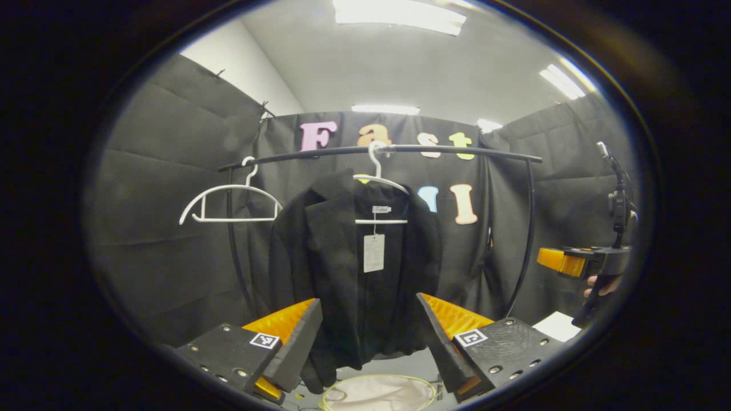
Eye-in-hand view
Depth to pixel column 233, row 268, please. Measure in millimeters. About 795 millimeters.
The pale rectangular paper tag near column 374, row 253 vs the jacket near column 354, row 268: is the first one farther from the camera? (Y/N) Y.
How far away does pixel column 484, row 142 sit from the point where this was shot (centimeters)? About 103.3 centimeters.
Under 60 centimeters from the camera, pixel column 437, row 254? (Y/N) Y.
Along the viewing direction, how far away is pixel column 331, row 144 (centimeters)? About 124.5 centimeters.
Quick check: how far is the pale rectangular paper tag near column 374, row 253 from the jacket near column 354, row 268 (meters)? About 0.138 meters.
